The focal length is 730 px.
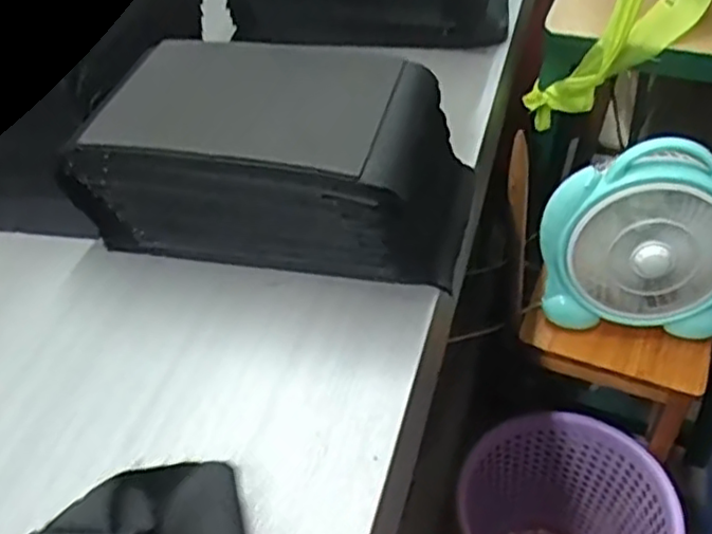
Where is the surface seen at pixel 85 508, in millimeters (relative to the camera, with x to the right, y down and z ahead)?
(-137, 122, 368)

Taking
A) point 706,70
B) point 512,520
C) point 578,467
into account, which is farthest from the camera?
point 512,520

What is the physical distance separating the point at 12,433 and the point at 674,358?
726 millimetres

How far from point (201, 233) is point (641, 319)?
22.15 inches

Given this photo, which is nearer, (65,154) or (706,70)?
(65,154)

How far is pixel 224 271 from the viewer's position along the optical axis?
0.597m

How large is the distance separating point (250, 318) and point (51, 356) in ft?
0.507

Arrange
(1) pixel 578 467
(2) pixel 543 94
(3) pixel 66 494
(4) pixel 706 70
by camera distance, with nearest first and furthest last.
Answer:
(3) pixel 66 494 < (4) pixel 706 70 < (2) pixel 543 94 < (1) pixel 578 467

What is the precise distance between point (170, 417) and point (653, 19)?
688 millimetres

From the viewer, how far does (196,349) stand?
54.6cm

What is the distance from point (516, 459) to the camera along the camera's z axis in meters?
1.041

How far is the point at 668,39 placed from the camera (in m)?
0.802

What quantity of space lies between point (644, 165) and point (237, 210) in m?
0.465

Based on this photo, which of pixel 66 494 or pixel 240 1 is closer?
pixel 66 494

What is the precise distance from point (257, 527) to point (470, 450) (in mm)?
629

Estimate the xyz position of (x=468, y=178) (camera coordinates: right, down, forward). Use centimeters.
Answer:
(10.2, -8.1, 66.1)

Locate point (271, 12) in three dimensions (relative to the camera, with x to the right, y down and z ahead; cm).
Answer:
(-9.5, -28.6, 81.4)

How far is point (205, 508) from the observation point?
40.8cm

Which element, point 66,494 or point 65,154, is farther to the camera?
point 65,154

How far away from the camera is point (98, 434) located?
1.649ft

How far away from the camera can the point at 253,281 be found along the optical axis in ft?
1.914

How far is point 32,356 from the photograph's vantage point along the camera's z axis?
555 millimetres

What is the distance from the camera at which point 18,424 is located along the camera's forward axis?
51.3 cm
